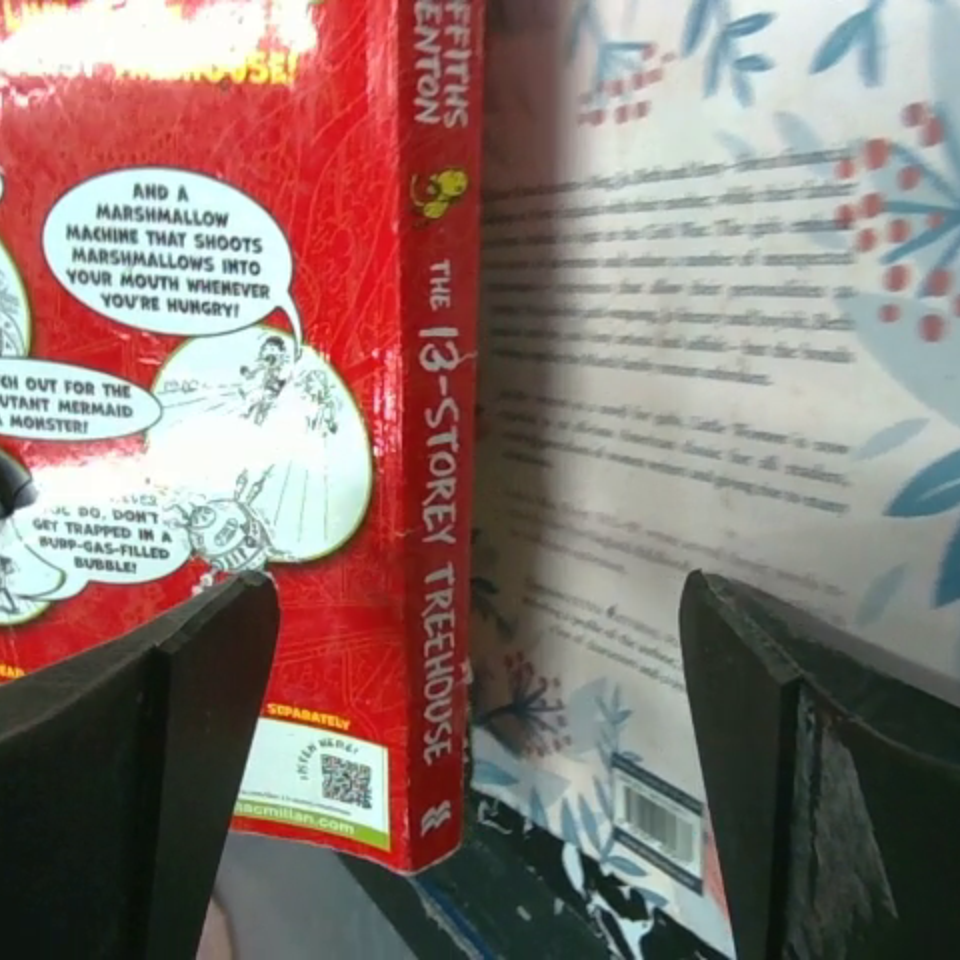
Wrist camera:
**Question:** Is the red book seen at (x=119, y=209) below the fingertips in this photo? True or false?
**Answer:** false

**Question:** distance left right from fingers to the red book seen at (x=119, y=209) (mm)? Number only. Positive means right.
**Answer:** -59

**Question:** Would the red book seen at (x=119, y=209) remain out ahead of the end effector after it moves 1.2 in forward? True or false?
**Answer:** true

